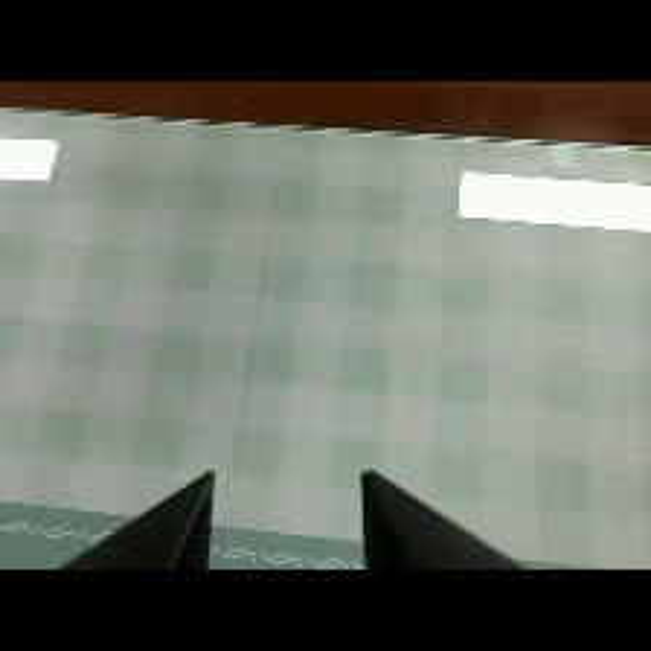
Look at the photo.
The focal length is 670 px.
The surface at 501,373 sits 0.541 meters from the camera.
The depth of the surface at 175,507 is 0.164 meters.
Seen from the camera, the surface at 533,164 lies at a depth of 0.603 meters.
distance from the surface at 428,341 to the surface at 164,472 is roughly 0.242 meters
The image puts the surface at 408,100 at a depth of 0.630 meters.
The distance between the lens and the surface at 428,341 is 0.556 meters.
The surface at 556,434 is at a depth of 0.522 meters.
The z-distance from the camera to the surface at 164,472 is 0.534 meters.
